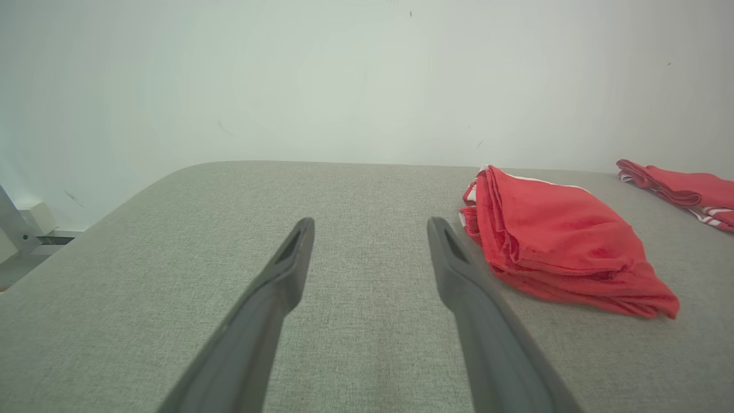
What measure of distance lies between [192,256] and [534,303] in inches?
12.43

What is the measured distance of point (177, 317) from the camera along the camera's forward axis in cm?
21.1

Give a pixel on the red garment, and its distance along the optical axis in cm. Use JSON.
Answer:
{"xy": [562, 246], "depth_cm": 22.5}

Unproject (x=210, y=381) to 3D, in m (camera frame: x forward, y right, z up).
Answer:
(0.052, -0.031, -0.032)

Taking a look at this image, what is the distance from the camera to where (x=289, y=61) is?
0.558m

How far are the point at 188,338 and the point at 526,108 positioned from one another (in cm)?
72.3

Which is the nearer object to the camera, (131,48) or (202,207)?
(202,207)

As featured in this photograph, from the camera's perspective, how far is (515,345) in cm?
6.0

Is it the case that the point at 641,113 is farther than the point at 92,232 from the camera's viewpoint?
Yes

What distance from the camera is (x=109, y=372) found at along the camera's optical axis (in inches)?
6.98

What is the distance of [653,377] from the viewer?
0.183 meters

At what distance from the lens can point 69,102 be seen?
575 millimetres

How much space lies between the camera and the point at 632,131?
63.8 centimetres

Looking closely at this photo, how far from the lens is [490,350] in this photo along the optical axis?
6.3cm

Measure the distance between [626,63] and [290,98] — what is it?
73.2 centimetres

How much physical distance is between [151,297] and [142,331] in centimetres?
3.3

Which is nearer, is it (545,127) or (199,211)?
(199,211)

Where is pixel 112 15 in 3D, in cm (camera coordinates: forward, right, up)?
(50.3, -50.4, 39.6)
